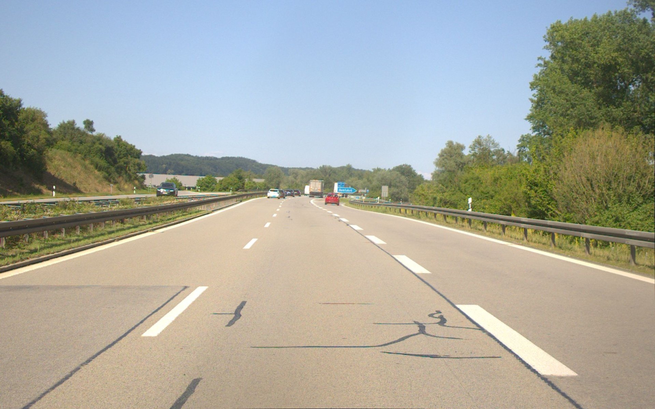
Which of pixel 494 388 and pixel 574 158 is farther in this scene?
pixel 574 158

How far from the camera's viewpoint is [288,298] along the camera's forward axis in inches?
643

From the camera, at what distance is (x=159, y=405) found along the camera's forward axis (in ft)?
27.1

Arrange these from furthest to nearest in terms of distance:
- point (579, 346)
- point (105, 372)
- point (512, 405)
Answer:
point (579, 346) → point (105, 372) → point (512, 405)

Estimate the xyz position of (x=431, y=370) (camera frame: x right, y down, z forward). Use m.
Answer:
(0.90, 1.43, 9.87)

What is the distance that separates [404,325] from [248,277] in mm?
7019

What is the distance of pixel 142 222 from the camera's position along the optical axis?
1616 inches

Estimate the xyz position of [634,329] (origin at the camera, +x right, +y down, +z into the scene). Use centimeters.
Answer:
(349, 144, 1320)

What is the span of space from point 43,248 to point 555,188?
52.7 meters

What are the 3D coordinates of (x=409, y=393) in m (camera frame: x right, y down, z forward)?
(0.64, 1.44, 8.78)

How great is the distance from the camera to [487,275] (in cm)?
2085

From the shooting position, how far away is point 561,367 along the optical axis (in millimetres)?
10130

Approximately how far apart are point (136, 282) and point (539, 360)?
9.66 m

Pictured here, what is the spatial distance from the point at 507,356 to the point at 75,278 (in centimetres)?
1036

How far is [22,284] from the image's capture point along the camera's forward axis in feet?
59.6

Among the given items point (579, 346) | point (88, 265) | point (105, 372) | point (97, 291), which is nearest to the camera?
point (105, 372)

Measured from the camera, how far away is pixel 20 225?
23240 millimetres

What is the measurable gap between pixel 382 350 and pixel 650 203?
179 ft

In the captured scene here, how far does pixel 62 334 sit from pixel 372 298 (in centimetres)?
546

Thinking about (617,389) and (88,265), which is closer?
(617,389)

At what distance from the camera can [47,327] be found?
1289 cm

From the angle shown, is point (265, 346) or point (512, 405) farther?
point (265, 346)

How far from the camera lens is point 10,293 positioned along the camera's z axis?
54.2 feet
